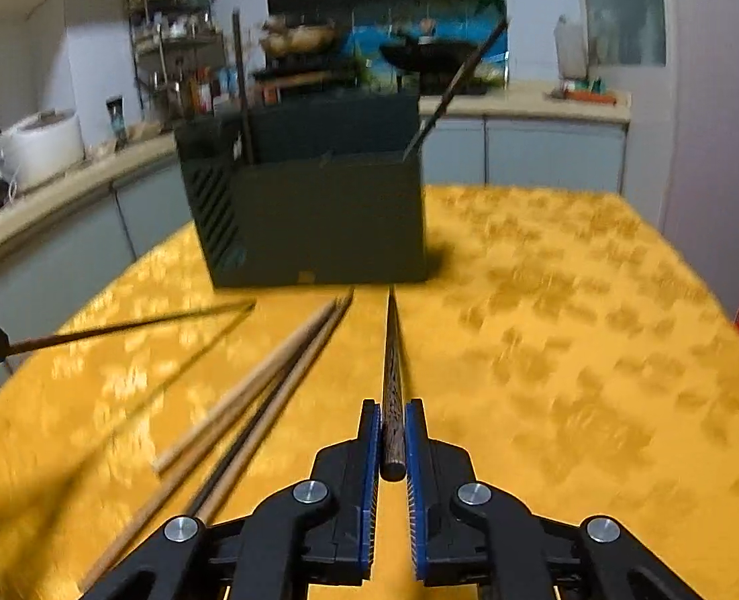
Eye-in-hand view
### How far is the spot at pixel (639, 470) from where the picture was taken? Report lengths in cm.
16.9

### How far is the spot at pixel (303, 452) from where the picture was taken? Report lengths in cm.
21.5

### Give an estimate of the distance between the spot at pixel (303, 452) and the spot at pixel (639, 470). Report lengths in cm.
18.3

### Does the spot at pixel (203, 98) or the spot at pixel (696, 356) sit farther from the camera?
spot at pixel (203, 98)

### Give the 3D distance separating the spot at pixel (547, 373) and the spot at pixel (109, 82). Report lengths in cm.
155.0

